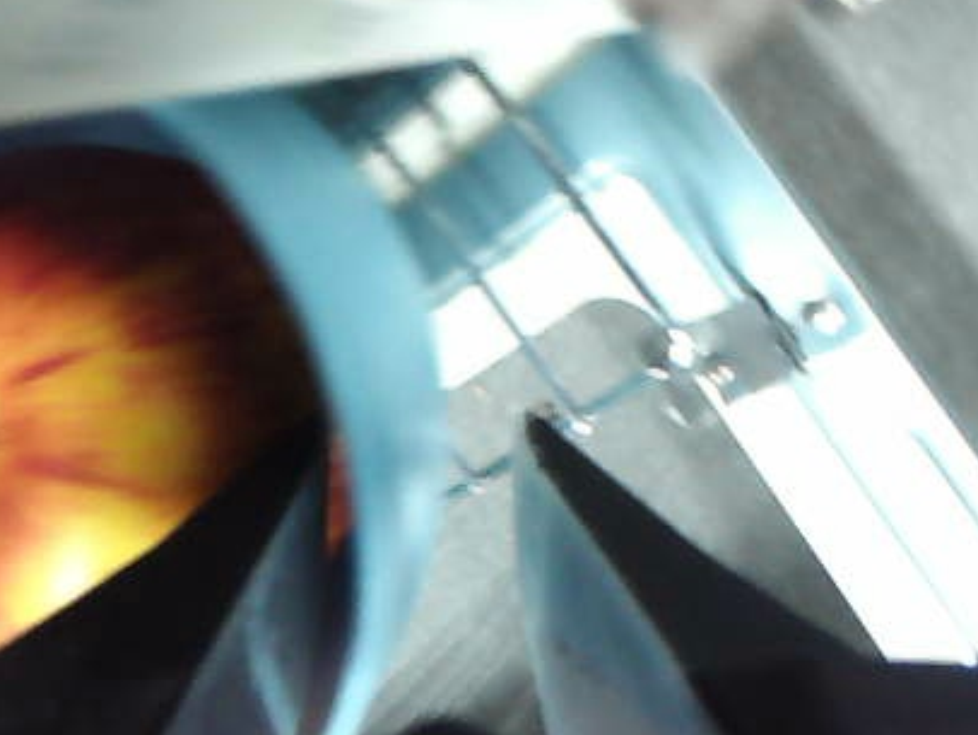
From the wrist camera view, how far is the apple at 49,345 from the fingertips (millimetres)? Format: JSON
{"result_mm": 46}
